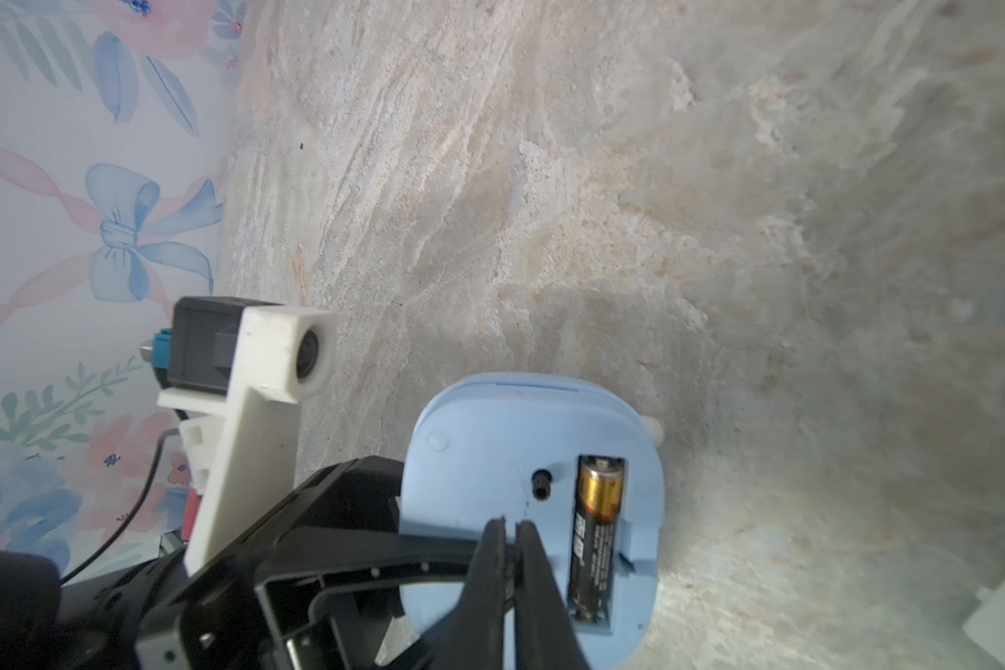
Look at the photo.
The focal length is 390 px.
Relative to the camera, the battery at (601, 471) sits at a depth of 0.121 meters.
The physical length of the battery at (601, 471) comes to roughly 0.050 meters.
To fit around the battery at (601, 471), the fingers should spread 0.013 meters.
